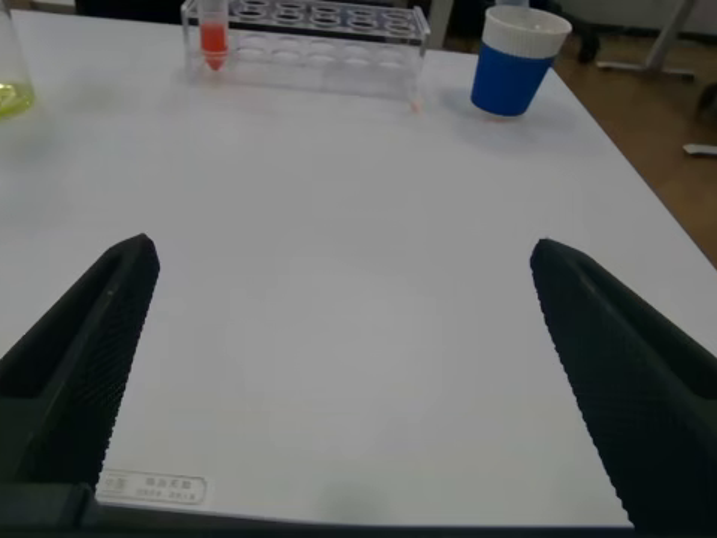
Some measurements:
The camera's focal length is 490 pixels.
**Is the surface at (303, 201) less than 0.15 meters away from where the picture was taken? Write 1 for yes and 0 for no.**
0

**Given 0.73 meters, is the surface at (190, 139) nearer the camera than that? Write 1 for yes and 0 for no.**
1

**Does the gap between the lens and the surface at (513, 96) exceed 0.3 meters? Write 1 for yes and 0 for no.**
1

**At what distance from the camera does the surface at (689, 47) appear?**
~3.337 meters

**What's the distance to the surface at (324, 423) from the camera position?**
~0.241 meters

